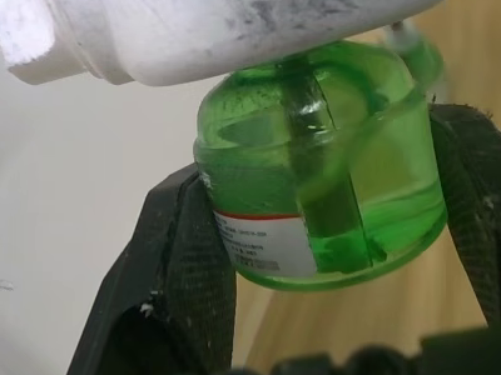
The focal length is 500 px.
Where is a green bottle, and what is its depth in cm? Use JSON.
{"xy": [315, 158], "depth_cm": 7.5}
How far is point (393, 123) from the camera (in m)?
0.08
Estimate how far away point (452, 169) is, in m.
0.08
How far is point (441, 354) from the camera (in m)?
0.06
